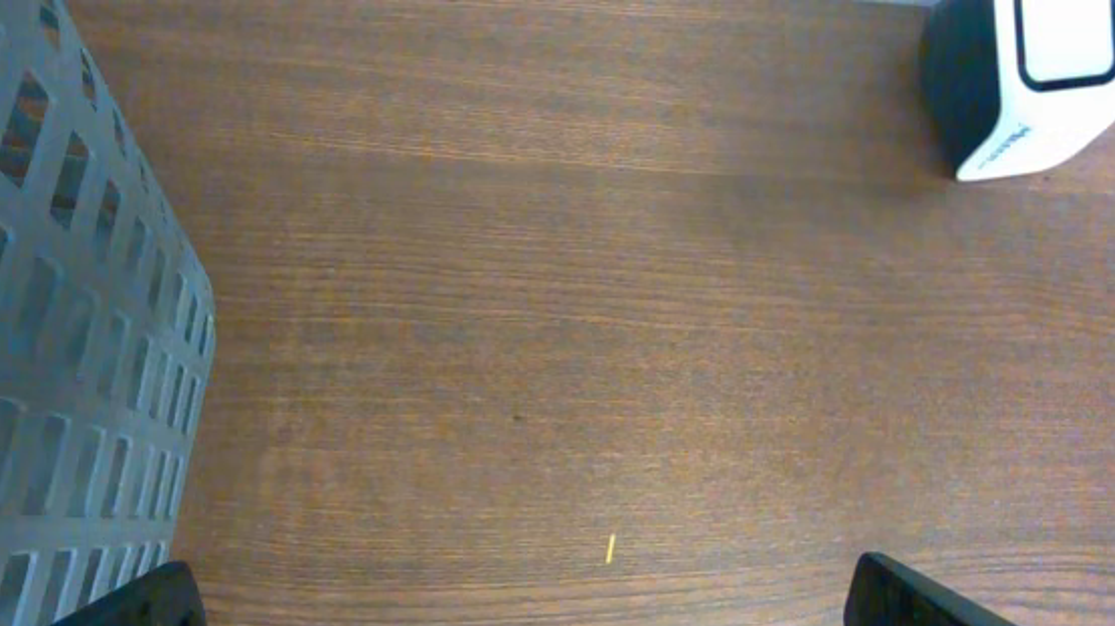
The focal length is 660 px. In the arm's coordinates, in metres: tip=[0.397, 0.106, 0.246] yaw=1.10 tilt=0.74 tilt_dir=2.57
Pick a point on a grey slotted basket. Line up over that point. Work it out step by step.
Grey slotted basket: pixel (51, 300)
Where the gripper would land: (479, 564)
Error right in the image ≈ -0.131 m
Error up in the image ≈ 0.074 m
Image right, in the arm's axes = (cos(yaw), sin(yaw)) = (cos(1.10), sin(1.10)) = (0.454, 0.891)
Image up, in the arm's axes = (-sin(yaw), cos(yaw)) = (-0.891, 0.454)
Move = error right × image right + error up × image up = -0.131 × (0.454, 0.891) + 0.074 × (-0.891, 0.454) = (-0.125, -0.083) m
Target = tip + move = (0.397, 0.106) + (-0.125, -0.083) = (0.272, 0.023) m
Distance to move = √((-0.125)² + (-0.083)²) = 0.150 m
Lined up before moving (within 0.02 m)? 0.150 ≥ 0.02, so no
